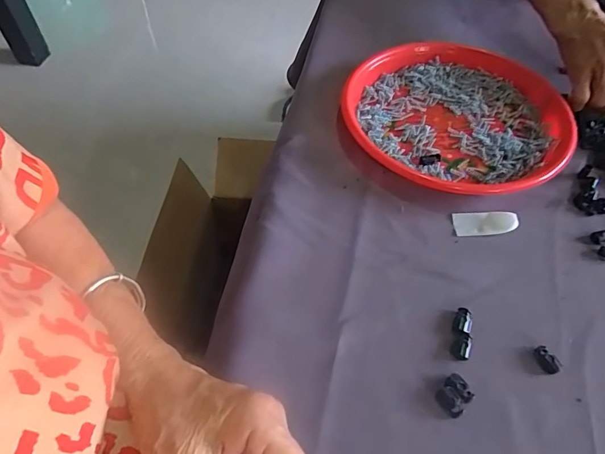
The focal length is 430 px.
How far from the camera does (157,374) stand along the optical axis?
23.8 centimetres

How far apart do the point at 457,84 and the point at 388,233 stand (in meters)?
0.233

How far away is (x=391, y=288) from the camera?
36.1 cm

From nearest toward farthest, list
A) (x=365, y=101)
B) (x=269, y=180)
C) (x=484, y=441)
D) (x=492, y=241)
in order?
(x=484, y=441) → (x=492, y=241) → (x=269, y=180) → (x=365, y=101)

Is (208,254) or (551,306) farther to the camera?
(208,254)

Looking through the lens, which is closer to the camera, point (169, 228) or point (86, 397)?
point (86, 397)

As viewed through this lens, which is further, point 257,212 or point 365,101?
point 365,101

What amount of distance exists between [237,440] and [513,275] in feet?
0.892

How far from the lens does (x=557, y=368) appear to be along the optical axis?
12.72 inches

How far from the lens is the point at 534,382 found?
320 millimetres

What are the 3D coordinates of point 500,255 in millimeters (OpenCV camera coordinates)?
(175, 25, 382)

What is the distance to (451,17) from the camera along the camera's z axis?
61.1 cm

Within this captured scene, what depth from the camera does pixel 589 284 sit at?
36.8cm

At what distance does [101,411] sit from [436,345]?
0.237 metres

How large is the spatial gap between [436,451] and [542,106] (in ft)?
1.279

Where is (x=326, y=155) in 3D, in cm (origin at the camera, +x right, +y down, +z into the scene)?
(2.5, -7.5, 45.2)

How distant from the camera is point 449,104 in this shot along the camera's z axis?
49.2 centimetres

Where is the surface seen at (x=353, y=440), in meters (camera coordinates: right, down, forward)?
(0.035, 0.146, 0.294)

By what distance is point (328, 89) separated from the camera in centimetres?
51.8

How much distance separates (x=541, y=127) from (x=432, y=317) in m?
0.267

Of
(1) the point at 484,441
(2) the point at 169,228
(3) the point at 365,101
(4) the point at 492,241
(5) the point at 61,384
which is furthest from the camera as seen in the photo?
(2) the point at 169,228

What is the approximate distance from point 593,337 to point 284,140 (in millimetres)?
330

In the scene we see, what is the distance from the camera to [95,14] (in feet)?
5.947
